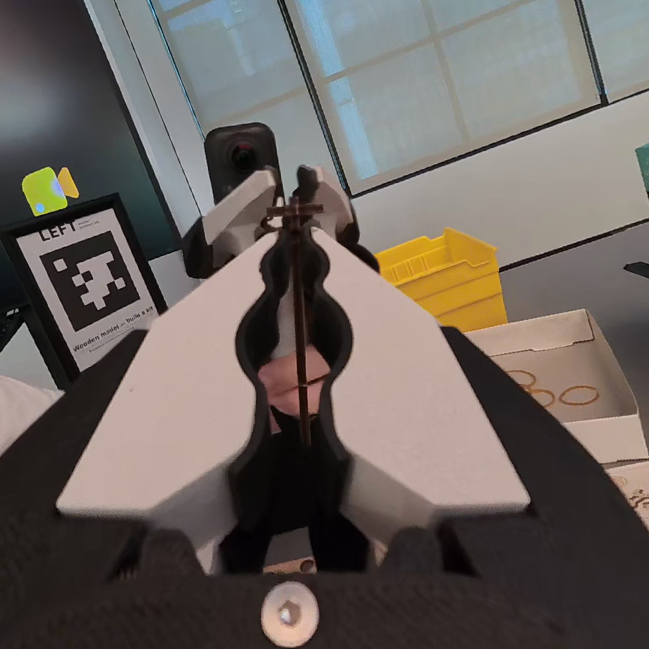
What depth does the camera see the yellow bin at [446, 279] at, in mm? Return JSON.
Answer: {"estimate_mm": 545}
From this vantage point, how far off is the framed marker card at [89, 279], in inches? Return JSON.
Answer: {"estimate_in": 35.2}
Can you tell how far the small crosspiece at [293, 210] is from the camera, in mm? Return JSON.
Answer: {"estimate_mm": 156}
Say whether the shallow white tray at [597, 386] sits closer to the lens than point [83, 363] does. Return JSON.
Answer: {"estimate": true}
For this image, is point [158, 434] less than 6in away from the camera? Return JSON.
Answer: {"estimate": true}
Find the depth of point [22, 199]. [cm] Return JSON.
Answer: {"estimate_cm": 145.5}
